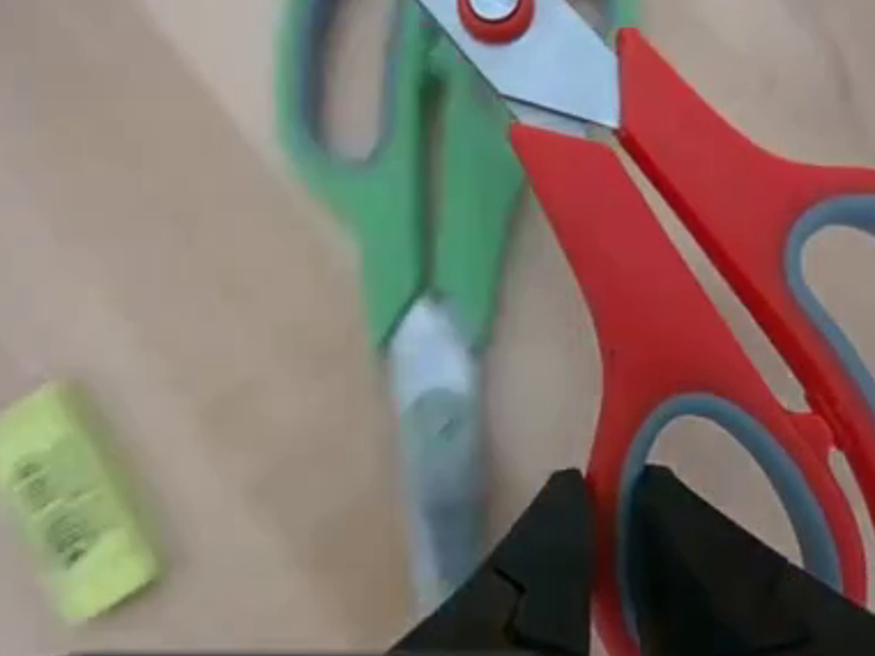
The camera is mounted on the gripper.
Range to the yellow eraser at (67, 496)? Close to 15.6 cm.
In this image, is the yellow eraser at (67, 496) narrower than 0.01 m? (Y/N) N.
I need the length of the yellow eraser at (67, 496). About 4.9 cm.
